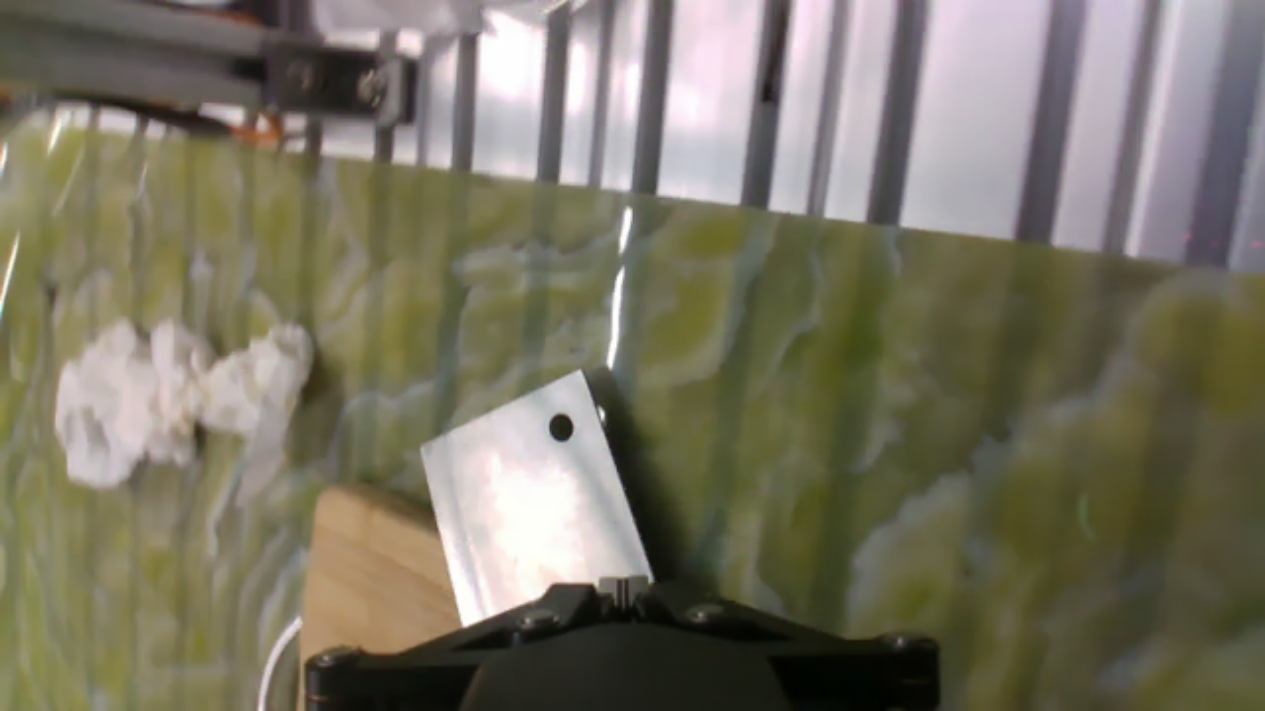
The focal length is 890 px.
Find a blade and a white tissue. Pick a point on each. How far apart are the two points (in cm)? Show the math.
Blade: pixel (534, 514), depth ≈ 30.9 cm
White tissue: pixel (143, 388), depth ≈ 42.0 cm
Gap in the image plane ≈ 19.9 cm
Depth gap = 42.0 − 30.9 = 11.1 cm
Distance = √(gap in the image plane² + depth gap²) = √(19.9² + 11.1²) = 22.8 cm
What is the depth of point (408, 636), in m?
0.345
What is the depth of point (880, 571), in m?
0.266
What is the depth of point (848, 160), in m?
0.261
